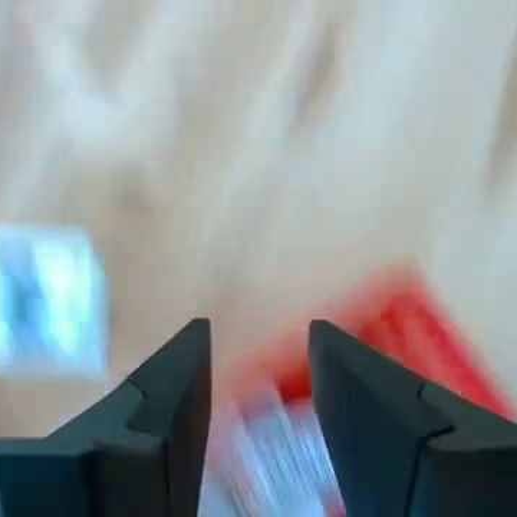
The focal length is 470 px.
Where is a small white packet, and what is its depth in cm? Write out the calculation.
Location: (36, 289)
Endpoints: (38, 227), (38, 374)
Size in pixels = 374 - 227 = 147 px
Physical size ≈ 6.8 cm
Distance = focal length · physical size / size in pixels = 470 · 6.8 / 147 = 21.7 cm
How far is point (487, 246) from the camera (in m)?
0.217
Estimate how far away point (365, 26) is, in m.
0.226
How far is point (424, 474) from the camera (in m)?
0.059
